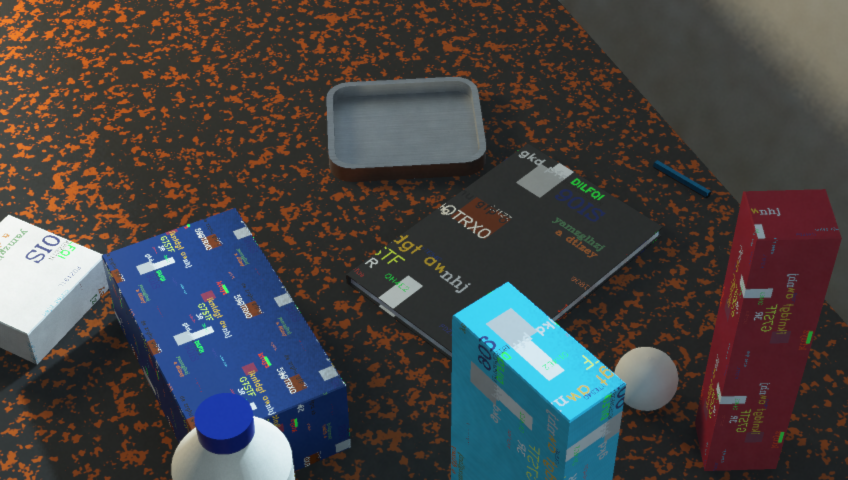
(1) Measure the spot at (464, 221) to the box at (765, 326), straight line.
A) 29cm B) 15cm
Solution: A) 29cm
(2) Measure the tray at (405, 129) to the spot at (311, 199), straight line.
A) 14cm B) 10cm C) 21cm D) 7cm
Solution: B) 10cm
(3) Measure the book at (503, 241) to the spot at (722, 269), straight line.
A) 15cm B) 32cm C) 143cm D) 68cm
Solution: A) 15cm
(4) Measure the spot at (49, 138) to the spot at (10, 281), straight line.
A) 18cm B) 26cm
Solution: A) 18cm
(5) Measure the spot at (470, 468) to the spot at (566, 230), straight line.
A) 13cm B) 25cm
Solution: B) 25cm
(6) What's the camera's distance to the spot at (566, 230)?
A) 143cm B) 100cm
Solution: B) 100cm
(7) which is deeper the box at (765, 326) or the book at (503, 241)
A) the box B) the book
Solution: B) the book
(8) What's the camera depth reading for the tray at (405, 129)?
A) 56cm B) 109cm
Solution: B) 109cm
